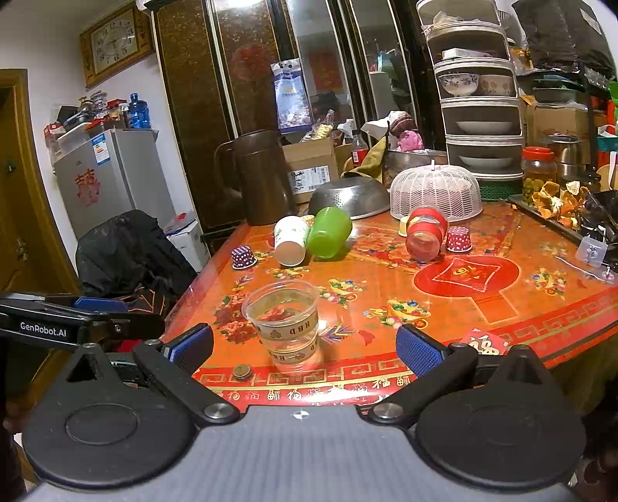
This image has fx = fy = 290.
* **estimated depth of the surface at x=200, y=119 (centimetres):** 119.2
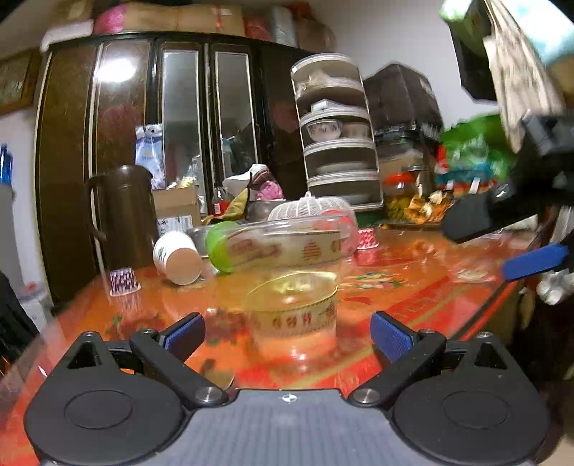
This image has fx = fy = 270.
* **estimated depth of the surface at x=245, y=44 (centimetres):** 122.8
